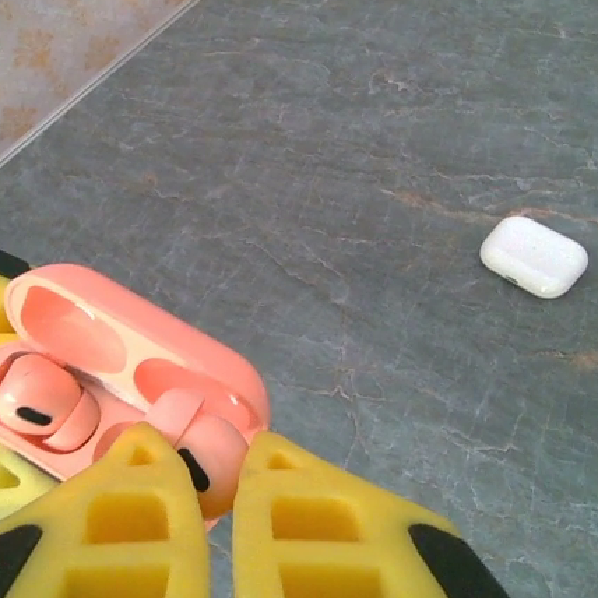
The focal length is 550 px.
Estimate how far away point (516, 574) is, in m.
0.29
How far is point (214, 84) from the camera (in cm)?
56.8
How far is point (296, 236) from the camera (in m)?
0.44
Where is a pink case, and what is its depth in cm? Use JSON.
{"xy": [130, 354], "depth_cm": 10.9}
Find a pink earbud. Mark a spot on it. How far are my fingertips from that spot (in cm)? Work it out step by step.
Where the fingertips would meet: pixel (224, 464), depth ≈ 9.3 cm
Pink earbud: pixel (41, 400), depth ≈ 10.9 cm
Forward = object depth − fingertip depth = 10.9 − 9.3 = 1.6 cm
Right of the fingertips ≈ -3.7 cm
Down from the fingertips ≈ -0.7 cm
Distance = √(forward² + right² + down²) = √(1.6² + (-3.7)² + (-0.7)²) = 4.1 cm
